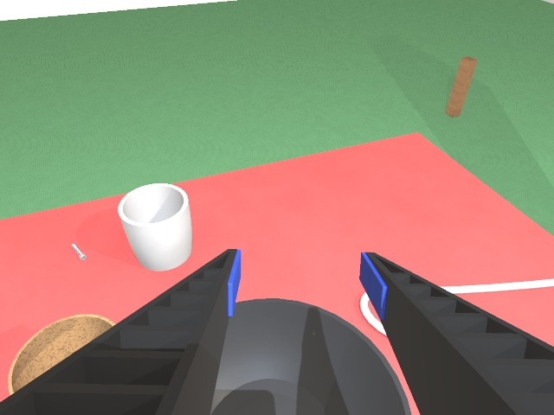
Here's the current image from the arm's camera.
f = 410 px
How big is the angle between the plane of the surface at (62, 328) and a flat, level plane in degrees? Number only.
89
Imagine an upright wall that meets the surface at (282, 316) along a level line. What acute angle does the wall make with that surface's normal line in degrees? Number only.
64
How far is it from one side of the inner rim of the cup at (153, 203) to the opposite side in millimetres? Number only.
44
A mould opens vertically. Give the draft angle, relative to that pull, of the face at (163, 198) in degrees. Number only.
1
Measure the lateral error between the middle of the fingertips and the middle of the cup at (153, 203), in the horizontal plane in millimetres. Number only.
169
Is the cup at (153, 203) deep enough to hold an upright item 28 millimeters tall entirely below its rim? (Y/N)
Y
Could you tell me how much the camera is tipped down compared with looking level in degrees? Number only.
40
